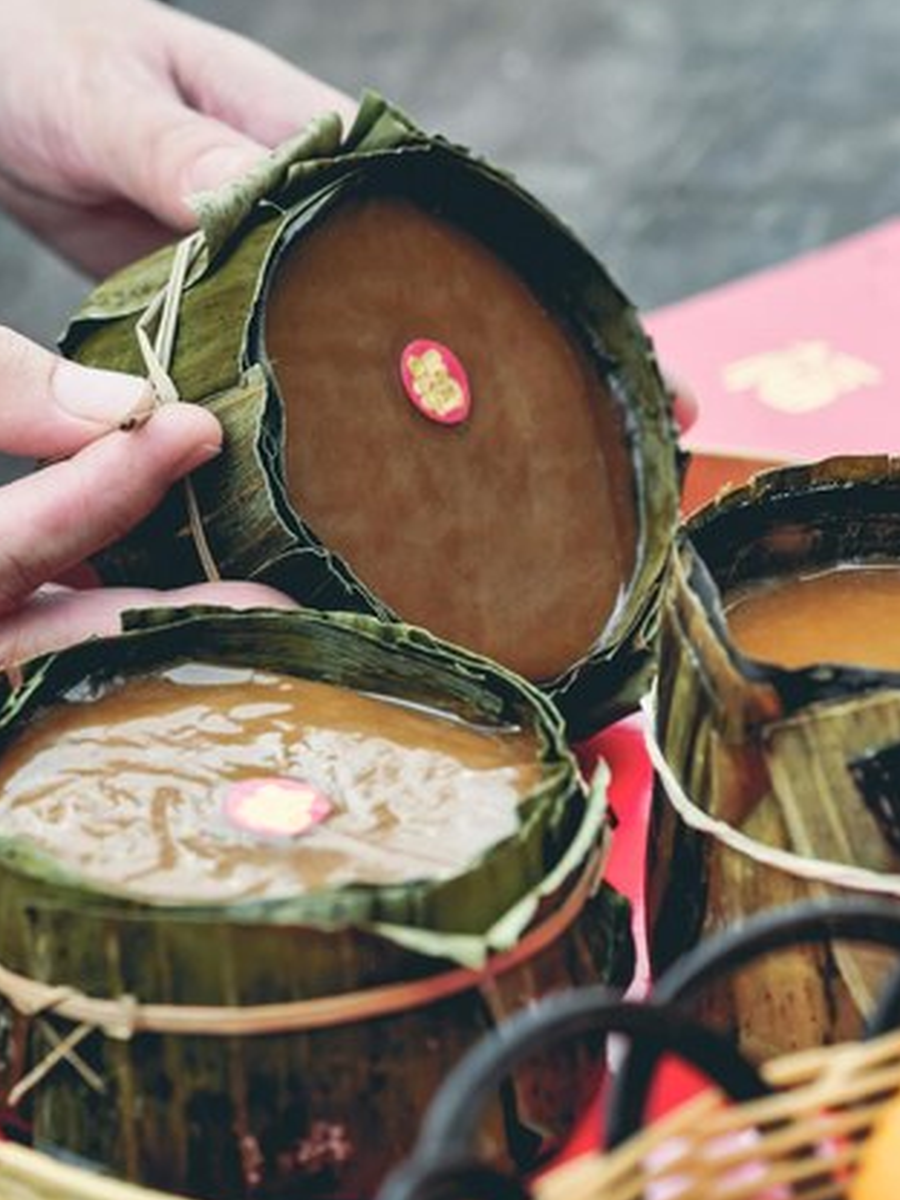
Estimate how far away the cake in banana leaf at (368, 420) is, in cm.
80.2
